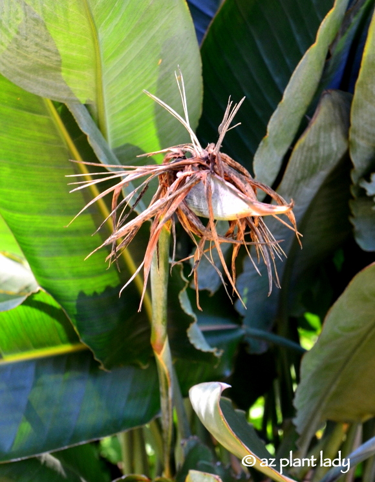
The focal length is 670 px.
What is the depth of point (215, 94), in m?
1.24
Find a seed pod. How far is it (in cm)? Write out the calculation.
Location: (227, 201)
Endpoints: (187, 195), (287, 212)
Size in the image = sqrt((287 - 187)^2 + (212 - 195)^2) = 101 px
Real size: about 10.0 cm
Distance from the camera = focal length * real size / size in the image = 670 * 10.0 / 101 = 66.3 cm
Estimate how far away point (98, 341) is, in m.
1.10
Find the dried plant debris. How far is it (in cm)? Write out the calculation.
Location: (196, 201)
Endpoints: (77, 183), (299, 234)
Size in the image = sqrt((299 - 77)^2 + (234 - 183)^2) = 228 px
Real size: about 23.6 cm
Distance from the camera = focal length * real size / size in the image = 670 * 23.6 / 228 = 69.4 cm
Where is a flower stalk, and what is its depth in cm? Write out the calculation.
Location: (161, 340)
Endpoints: (161, 229), (167, 477)
Size in the image = sqrt((167 - 161)^2 + (477 - 229)^2) = 248 px
Real size: about 32.7 cm
Distance from the camera = focal length * real size / size in the image = 670 * 32.7 / 248 = 88.3 cm
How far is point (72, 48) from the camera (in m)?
0.89
